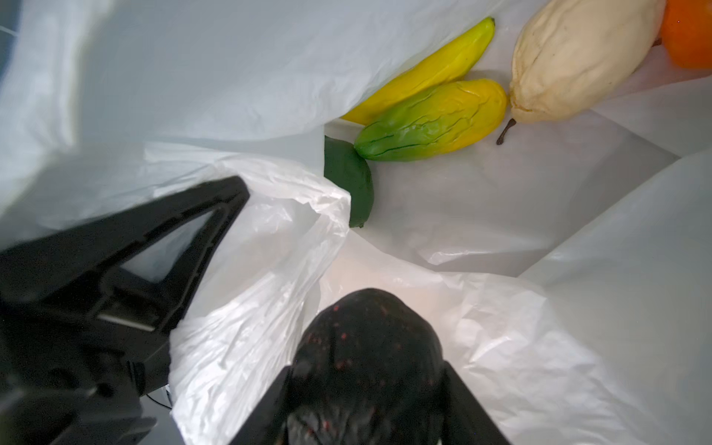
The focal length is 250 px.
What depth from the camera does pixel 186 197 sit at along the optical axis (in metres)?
0.099

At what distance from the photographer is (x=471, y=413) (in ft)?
0.225

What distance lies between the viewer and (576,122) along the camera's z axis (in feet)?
0.632

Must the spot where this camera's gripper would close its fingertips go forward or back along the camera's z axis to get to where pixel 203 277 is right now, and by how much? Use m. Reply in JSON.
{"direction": "forward", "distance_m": 0.027}

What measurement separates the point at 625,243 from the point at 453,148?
138 mm

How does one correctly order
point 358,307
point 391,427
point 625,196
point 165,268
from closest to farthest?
point 391,427 → point 358,307 → point 165,268 → point 625,196

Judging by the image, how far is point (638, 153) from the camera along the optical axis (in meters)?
0.177

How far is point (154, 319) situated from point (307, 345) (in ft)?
0.255

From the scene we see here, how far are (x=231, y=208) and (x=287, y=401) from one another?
81mm

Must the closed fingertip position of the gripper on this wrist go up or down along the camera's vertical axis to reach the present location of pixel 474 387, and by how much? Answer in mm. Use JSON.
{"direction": "down", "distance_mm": 77}

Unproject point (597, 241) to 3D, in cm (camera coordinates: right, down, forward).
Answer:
(17.6, 0.6, 18.7)

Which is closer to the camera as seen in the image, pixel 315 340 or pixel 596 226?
pixel 315 340

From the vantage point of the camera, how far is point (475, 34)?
19.2 cm

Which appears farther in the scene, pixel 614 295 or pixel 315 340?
pixel 614 295

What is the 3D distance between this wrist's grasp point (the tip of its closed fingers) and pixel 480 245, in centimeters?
17.1

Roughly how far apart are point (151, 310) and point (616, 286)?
287 millimetres

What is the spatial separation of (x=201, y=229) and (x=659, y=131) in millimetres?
292

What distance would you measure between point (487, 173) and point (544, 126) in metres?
0.052

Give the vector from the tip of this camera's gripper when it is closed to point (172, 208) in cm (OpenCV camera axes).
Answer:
(-7.1, -5.9, 0.1)

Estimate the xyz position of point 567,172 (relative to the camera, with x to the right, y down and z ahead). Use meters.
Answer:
(0.161, -0.043, 0.195)

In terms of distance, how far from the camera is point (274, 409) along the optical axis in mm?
71

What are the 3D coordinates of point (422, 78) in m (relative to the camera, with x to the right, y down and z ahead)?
(0.050, -0.117, 0.204)

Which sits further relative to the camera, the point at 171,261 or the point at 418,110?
the point at 418,110

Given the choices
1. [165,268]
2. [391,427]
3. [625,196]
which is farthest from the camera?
[625,196]

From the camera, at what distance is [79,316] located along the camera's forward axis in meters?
0.082

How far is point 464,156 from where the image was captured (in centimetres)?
22.9

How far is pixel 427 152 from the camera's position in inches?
8.49
